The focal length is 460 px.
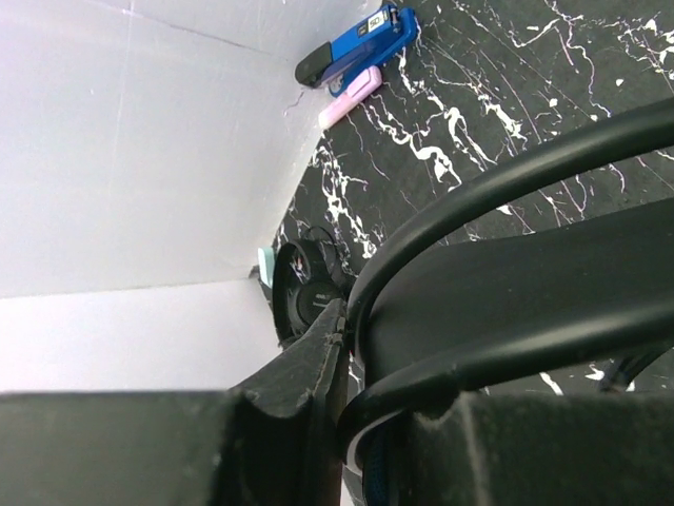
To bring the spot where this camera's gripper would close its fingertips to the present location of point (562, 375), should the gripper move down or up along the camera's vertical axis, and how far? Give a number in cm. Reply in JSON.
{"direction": "down", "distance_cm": 7.5}

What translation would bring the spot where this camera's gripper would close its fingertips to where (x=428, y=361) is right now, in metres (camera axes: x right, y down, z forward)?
(0.007, -0.001, -0.074)

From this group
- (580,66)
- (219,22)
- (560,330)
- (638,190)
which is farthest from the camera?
(219,22)

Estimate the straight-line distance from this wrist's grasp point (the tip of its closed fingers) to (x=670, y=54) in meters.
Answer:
0.277

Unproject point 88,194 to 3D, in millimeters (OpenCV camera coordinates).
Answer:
(-301, -71, 575)

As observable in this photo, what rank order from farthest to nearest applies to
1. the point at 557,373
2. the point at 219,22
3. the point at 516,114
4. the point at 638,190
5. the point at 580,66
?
1. the point at 219,22
2. the point at 516,114
3. the point at 557,373
4. the point at 580,66
5. the point at 638,190

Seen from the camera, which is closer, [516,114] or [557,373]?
[557,373]

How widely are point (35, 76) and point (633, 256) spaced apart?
54.4 cm

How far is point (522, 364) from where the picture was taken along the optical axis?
6.3 cm

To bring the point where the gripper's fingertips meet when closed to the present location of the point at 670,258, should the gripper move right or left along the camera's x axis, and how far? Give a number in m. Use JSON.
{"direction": "right", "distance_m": 0.039}

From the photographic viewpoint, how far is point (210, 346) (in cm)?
70.0

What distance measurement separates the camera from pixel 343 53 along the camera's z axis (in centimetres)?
48.7

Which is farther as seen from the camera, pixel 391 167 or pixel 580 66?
pixel 391 167

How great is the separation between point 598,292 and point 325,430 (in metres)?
0.050

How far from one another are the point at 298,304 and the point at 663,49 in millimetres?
417

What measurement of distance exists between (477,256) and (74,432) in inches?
3.02

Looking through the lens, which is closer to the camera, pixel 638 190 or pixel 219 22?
pixel 638 190

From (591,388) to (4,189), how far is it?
615 mm

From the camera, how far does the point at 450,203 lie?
8.7cm

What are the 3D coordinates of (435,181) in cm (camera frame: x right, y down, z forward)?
(9.7, -7.0, 44.4)

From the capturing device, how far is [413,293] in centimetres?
9.9

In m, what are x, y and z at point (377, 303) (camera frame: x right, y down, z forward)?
(0.010, 0.012, 0.109)

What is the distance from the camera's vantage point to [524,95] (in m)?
0.359

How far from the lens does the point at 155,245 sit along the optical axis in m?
0.678

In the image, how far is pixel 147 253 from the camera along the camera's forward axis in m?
0.684

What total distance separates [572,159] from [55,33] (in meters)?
0.508

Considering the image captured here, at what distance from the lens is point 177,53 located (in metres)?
0.492
